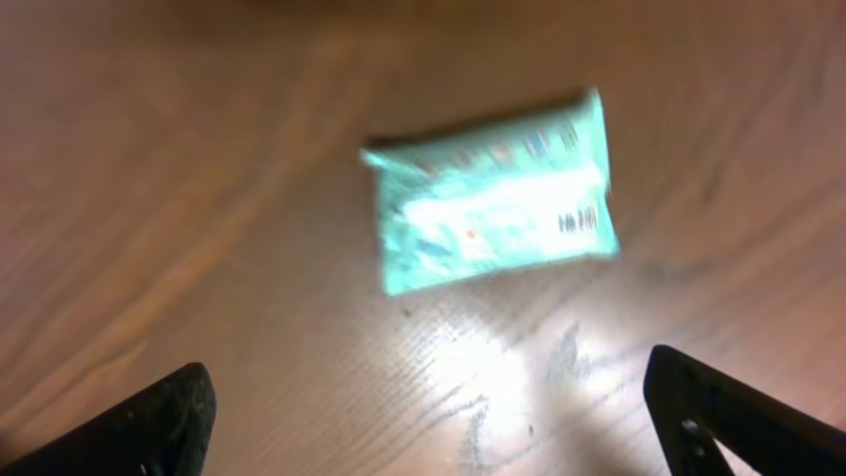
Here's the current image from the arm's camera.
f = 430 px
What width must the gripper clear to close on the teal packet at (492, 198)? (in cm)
8.6 centimeters or so.

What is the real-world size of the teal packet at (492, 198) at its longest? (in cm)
Estimated 12.8 centimeters.

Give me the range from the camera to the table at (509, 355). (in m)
I'd say 0.266 meters.

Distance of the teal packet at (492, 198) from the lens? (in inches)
Close to 8.8 inches.

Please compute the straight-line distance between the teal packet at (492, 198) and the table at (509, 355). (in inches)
About 4.1 inches, straight-line.

